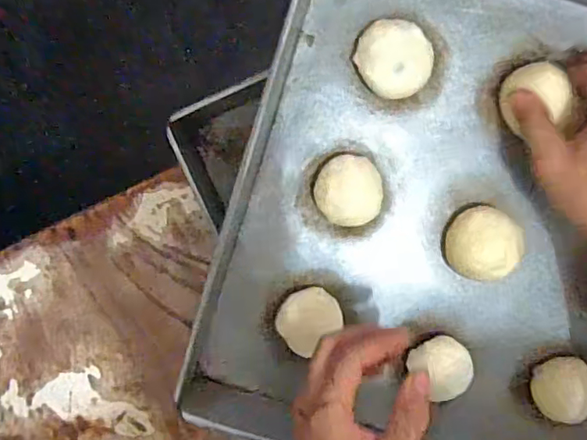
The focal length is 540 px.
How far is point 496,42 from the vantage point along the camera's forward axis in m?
0.438

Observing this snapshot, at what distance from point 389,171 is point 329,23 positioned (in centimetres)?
13.2

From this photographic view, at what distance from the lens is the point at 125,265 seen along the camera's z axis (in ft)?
1.716

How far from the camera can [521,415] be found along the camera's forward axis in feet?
1.635

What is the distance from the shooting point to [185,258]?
1.711 ft

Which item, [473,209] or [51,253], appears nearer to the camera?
[473,209]

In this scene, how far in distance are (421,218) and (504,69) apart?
14.0 centimetres

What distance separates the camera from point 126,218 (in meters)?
0.517

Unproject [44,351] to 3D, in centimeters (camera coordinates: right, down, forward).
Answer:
(-24.6, 13.0, 53.1)

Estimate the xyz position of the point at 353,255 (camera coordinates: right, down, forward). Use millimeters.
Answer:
(52, 31, 467)

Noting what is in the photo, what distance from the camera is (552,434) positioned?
49.6cm

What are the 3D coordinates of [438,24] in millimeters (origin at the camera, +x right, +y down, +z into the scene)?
(118, -160, 440)

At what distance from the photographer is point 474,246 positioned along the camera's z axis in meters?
0.443

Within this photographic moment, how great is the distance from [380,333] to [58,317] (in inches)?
13.05

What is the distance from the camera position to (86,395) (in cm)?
54.0

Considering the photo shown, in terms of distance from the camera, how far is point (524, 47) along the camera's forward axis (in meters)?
0.439

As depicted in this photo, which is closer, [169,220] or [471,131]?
[471,131]

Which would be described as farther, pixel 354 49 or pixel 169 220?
pixel 169 220

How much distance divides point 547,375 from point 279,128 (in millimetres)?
315

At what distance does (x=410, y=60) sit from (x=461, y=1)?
2.81 inches

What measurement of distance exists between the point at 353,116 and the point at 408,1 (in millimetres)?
102
